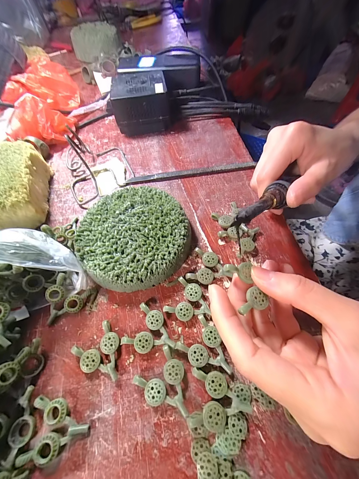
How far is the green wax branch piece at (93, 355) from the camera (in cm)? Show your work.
Endpoints: (106, 320), (106, 374)
Actual span ≈ 3.9 cm
Span in the image = 374 - 320 = 54 px
Focal length ≈ 180 px
Depth = focal length * actual span / span in the image = 180 * 3.9 / 54 = 13.0 cm
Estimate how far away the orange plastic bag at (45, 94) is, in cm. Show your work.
Endpoints: (45, 56), (45, 143)
Actual span ≈ 12.8 cm
Span in the image = 143 - 56 = 87 px
Depth = focal length * actual span / span in the image = 180 * 12.8 / 87 = 26.5 cm
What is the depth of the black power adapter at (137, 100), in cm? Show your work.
Endpoints: (140, 72), (140, 135)
Actual span ≈ 9.4 cm
Span in the image = 135 - 72 = 63 px
Depth = focal length * actual span / span in the image = 180 * 9.4 / 63 = 26.9 cm
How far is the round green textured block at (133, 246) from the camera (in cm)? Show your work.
Endpoints: (74, 239), (191, 239)
Actual span ≈ 11.1 cm
Span in the image = 191 - 74 = 117 px
Depth = focal length * actual span / span in the image = 180 * 11.1 / 117 = 17.1 cm
